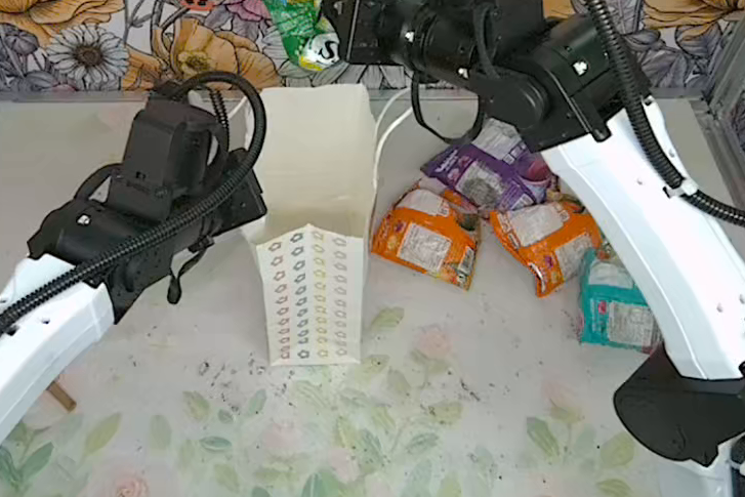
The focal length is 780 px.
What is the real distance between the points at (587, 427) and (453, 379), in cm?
15.9
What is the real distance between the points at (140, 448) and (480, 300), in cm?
45.2
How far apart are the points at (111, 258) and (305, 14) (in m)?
0.285
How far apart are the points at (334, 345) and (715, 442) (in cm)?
48.9
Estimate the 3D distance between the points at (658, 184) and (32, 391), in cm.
41.2
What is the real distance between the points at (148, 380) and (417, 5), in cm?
59.5
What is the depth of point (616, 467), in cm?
87.1
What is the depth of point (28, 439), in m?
0.892
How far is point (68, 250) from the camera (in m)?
0.534
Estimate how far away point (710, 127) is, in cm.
123.1
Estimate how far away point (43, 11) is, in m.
1.156
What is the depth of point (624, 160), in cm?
47.4
